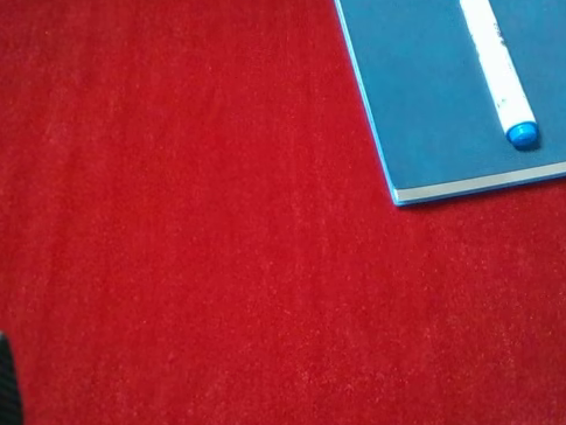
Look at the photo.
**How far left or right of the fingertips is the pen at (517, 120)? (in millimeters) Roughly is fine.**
121 right

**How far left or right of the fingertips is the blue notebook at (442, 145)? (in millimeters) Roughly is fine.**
85 right

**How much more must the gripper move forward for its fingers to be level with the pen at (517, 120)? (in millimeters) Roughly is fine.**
259

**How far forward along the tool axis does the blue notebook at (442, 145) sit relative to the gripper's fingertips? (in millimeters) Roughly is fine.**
266

